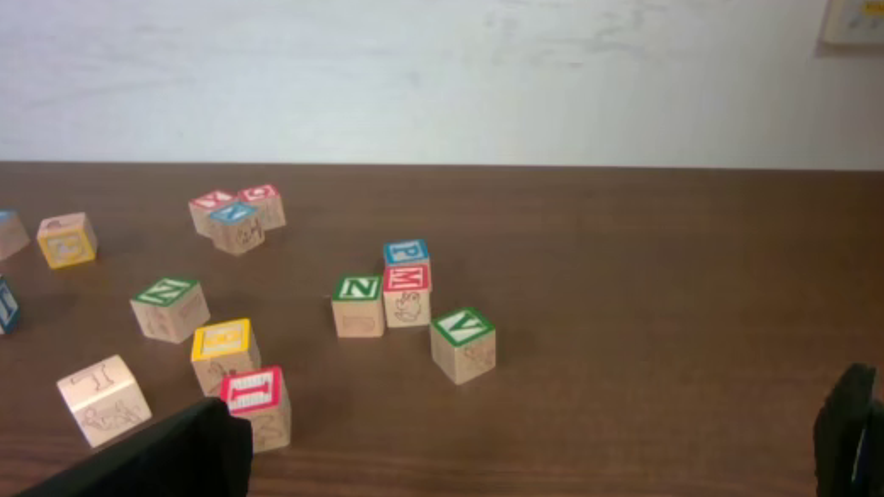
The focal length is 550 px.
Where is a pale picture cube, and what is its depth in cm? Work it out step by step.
Position in the image: (167, 306)
Edge pixels: (161, 281), (181, 342)
Size in the image = √((181 − 161)² + (342 − 281)²) = 64 px
True size ≈ 4.3 cm
Distance from the camera = focal length × true size ÷ size in the image = 550 × 4.3 ÷ 64 = 37.0 cm
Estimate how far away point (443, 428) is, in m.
0.307
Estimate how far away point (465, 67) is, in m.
0.574
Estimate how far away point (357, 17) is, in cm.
54.9
